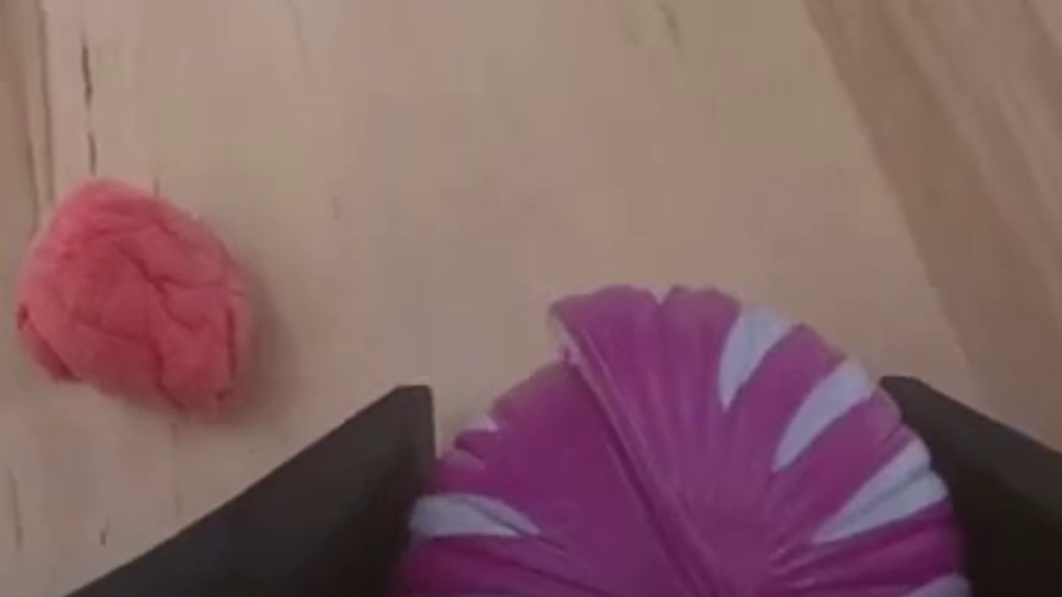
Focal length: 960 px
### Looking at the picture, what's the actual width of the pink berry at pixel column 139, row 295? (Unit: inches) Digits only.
1.0

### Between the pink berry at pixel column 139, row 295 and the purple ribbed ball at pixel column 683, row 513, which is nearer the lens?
purple ribbed ball

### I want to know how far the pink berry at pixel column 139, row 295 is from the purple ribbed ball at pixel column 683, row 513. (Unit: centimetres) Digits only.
7.0

